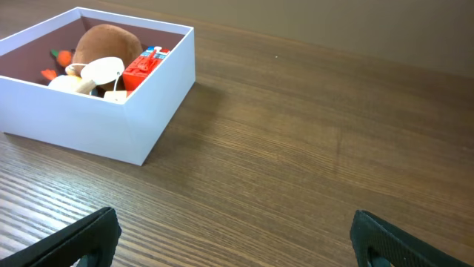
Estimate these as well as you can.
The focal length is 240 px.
gripper translation to the brown plush seen at <107, 41>: 171 millimeters to the left, 50 millimeters up and 267 millimeters forward
